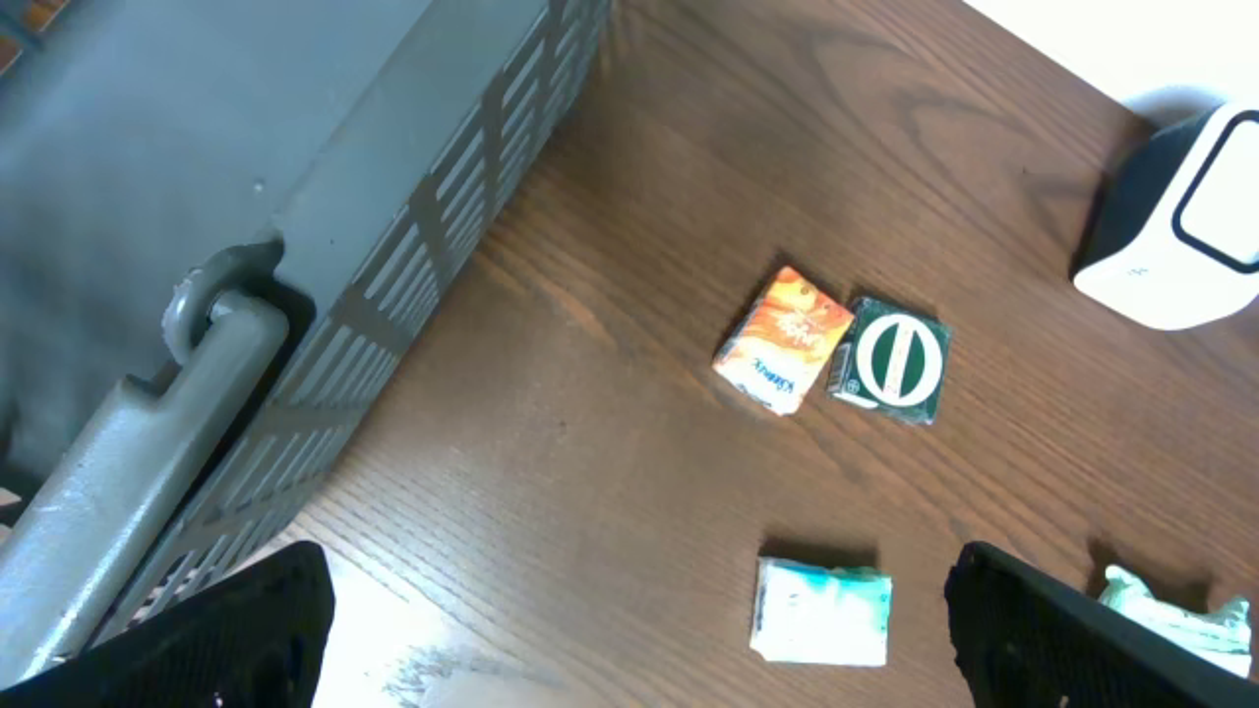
### Is the orange packet more than 5 in wide, edge to edge?
no

### Let me know the length of the orange packet. Tell me briefly.
The length of the orange packet is about 3.0 in.

### Give me the range from the camera to the orange packet. Tell me briefly.
The camera depth at the orange packet is 14.5 in.

